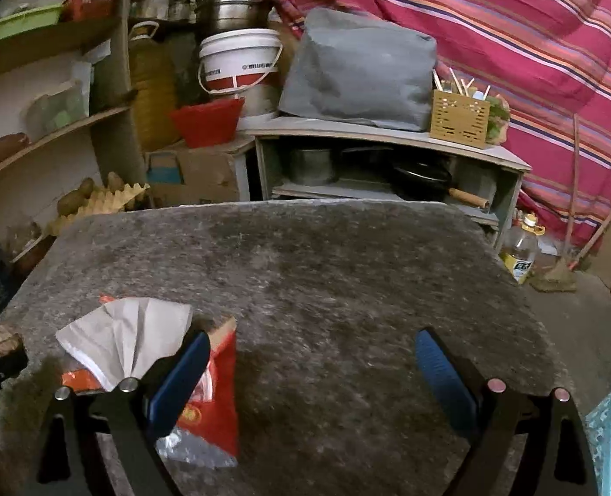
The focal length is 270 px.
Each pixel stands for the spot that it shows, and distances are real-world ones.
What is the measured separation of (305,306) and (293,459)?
0.432ft

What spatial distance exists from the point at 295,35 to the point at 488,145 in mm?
823

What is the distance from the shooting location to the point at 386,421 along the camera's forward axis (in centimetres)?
14.3

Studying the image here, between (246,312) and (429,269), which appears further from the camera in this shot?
(429,269)

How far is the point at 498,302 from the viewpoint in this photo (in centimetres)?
21.0

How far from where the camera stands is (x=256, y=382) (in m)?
0.174

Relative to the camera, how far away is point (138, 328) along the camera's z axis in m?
0.171

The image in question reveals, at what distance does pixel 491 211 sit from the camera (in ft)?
2.110

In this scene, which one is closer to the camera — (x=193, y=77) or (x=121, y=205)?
(x=121, y=205)

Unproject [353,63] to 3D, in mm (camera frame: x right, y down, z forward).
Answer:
(125, -495, 588)

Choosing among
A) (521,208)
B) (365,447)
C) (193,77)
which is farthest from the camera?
(521,208)

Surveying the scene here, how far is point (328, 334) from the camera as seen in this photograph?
207 millimetres

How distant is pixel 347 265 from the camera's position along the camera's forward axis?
27.6cm

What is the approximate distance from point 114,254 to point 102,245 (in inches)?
1.89

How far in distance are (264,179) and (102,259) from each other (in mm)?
539

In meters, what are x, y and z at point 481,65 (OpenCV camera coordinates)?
(0.632, -0.673, 0.644)

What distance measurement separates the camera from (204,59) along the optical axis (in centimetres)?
72.8

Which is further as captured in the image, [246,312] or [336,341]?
[246,312]

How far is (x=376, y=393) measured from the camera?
0.162 metres

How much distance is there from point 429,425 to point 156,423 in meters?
0.163

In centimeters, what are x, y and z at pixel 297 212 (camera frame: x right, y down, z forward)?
(-1.2, -4.9, 36.3)

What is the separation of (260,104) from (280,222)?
680mm

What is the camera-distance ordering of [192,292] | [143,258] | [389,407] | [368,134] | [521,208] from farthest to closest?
[521,208] > [368,134] > [143,258] > [192,292] > [389,407]
